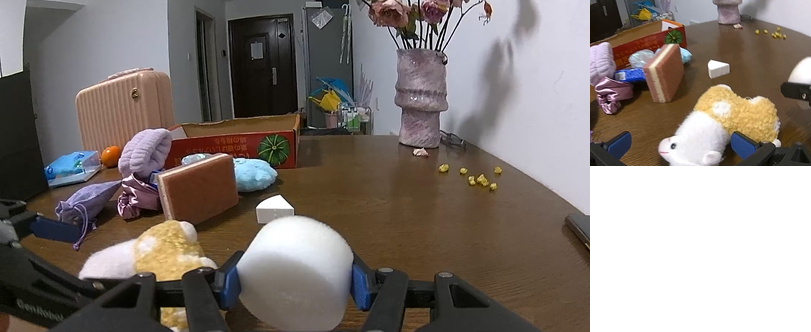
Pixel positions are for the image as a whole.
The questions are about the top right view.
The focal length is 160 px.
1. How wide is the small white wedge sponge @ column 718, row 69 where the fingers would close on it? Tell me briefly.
The small white wedge sponge @ column 718, row 69: about 3.2 cm.
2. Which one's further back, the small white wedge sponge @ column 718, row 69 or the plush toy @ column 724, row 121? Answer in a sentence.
It's the small white wedge sponge.
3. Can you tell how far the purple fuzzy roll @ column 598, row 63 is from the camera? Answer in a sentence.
The camera is 26.0 cm from the purple fuzzy roll @ column 598, row 63.
